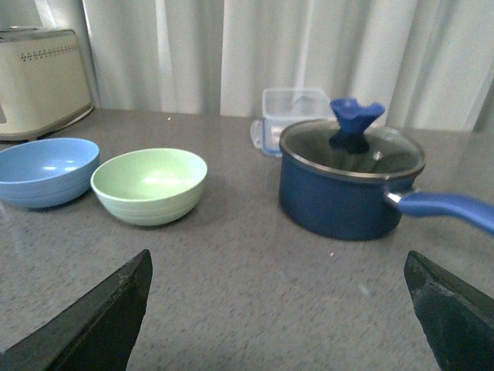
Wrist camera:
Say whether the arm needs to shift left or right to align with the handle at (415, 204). Going by the photo, right.
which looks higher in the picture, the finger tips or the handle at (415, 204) In the picture, the handle at (415, 204) appears higher than the finger tips.
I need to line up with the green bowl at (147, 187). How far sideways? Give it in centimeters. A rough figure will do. Maybe 14 cm left.
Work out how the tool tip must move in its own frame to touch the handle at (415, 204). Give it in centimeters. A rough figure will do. The gripper should go 15 cm right, 8 cm down and 16 cm forward.
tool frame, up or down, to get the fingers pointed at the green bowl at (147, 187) It's down.
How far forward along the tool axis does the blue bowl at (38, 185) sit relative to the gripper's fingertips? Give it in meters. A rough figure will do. The blue bowl at (38, 185) is 0.22 m ahead.
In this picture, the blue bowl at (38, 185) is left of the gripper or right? Pretty sure it's left.
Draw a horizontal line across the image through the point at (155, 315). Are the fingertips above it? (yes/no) Yes.
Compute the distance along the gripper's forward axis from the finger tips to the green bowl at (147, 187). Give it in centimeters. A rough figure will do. 28 cm along the approach axis.
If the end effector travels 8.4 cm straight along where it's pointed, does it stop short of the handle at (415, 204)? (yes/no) Yes
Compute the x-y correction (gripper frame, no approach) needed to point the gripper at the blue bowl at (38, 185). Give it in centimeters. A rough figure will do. It's 24 cm left and 10 cm down.
